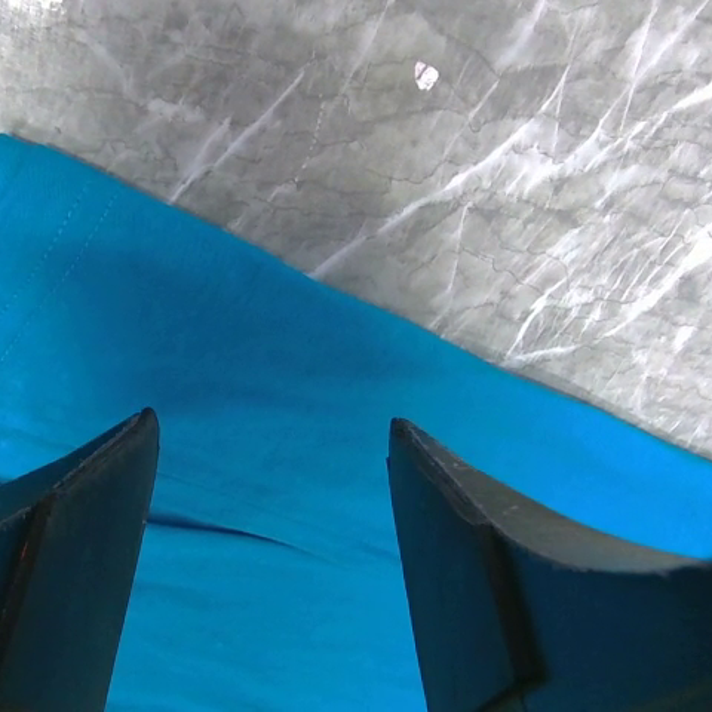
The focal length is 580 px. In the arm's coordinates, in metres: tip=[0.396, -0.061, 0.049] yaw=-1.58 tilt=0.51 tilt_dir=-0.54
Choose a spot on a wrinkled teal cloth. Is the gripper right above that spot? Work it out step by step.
Wrinkled teal cloth: at (83, 304)
Going straight down, the gripper lands at: (245, 369)
Offset right in the image: about -0.044 m
Offset up in the image: about 0.025 m
Image right, in the arm's axes = (cos(yaw), sin(yaw)) = (cos(-1.58), sin(-1.58)) = (-0.009, -1.000)
Image up, in the arm's axes = (-sin(yaw), cos(yaw)) = (1.000, -0.009)
Move = offset right * image right + offset up * image up = -0.044 * (-0.009, -1.000) + 0.025 * (1.000, -0.009) = (0.025, 0.044) m
New position = tip + move = (0.396, -0.061) + (0.025, 0.044) = (0.421, -0.017) m
Distance to move = sqrt(0.025^2 + 0.044^2) = 0.051 m
Lined up (within 0.02 m)? 0.051 >= 0.02, so no
